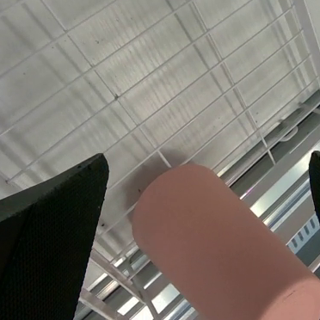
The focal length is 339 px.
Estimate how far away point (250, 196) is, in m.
0.336
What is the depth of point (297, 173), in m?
0.380
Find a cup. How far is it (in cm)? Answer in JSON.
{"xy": [222, 246], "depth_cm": 21.1}
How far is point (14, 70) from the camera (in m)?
0.218
